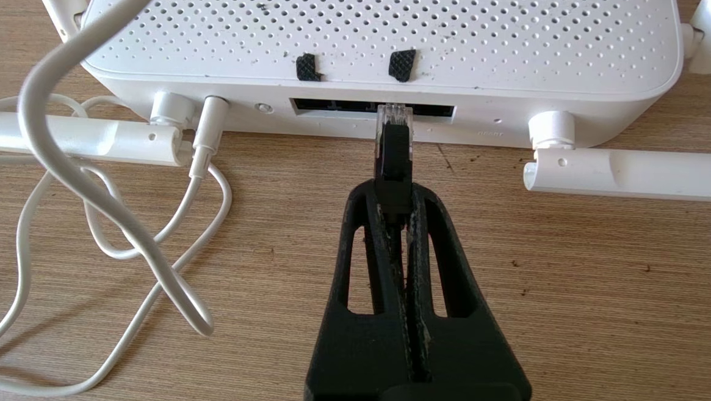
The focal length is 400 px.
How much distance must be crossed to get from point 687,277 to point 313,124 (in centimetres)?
14.3

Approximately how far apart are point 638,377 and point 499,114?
96 millimetres

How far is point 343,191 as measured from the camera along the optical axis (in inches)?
6.27

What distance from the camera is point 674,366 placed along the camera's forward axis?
0.12m

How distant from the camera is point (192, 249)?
15.6cm

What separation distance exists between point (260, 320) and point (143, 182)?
8.2cm

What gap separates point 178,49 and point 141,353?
111 millimetres

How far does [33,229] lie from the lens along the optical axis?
17.2 cm

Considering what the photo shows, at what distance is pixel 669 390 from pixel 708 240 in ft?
0.18

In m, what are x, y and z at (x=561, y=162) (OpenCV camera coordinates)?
(0.062, -0.012, 0.119)

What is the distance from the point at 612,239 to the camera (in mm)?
141

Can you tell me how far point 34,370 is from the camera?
15.1 cm

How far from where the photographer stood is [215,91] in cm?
13.5

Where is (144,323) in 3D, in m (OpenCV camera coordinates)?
(-0.081, 0.047, 0.152)

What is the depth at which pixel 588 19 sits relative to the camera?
12.4 centimetres

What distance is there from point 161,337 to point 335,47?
4.85 inches

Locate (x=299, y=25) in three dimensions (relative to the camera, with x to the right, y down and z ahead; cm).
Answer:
(-1.9, -5.8, 13.3)

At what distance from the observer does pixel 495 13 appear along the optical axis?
128 millimetres
